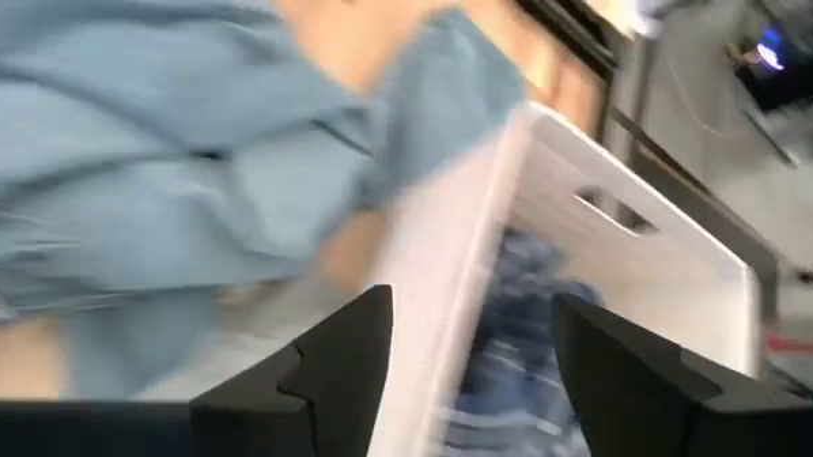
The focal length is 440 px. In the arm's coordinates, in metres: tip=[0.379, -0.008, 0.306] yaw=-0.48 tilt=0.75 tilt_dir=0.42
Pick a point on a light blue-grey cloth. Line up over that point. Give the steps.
Light blue-grey cloth: pixel (191, 154)
Spot straight below the gripper: (254, 330)
Offset right in the picture: about -0.063 m
Offset up in the picture: about 0.105 m
Picture right, in the arm's axes = (cos(yaw), sin(yaw)) = (cos(-0.48), sin(-0.48)) = (0.887, -0.462)
Picture up, in the arm's axes = (-sin(yaw), cos(yaw)) = (0.462, 0.887)
Move = offset right * picture right + offset up * picture up = -0.063 * (0.887, -0.462) + 0.105 * (0.462, 0.887) = (-0.007, 0.122) m
Target = tip + move = (0.379, -0.008) + (-0.007, 0.122) = (0.372, 0.114) m
Length of the move = sqrt((-0.007)^2 + 0.122^2) = 0.122 m
Lined up before the move (within 0.02 m)? 0.122 >= 0.02, so no
